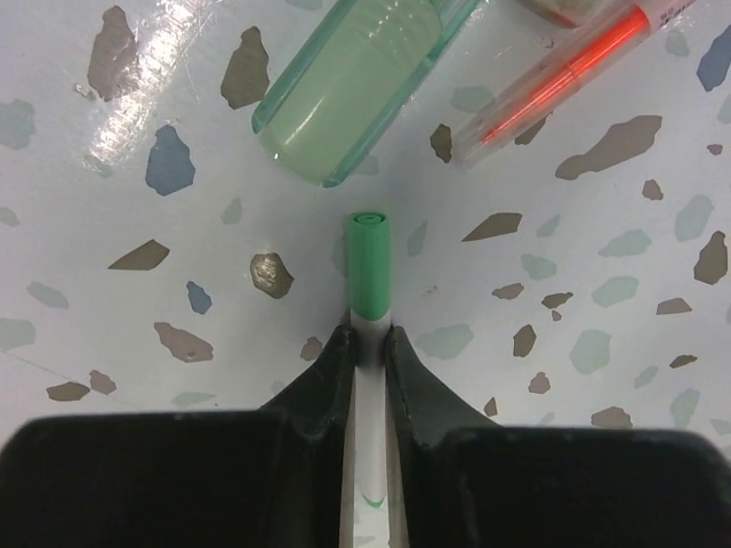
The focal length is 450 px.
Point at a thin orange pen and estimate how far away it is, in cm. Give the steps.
Pixel: (620, 29)
Opposite edges: (554, 51), (581, 86)
Size in pixels = sqrt((581 - 554)^2 + (86 - 51)^2) = 44 px
Actual size: about 1.1 cm
Depth = focal length * actual size / size in pixels = 450 * 1.1 / 44 = 11.3 cm
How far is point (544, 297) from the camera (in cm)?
15.2
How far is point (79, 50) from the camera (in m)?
0.10
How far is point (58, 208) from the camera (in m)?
0.12
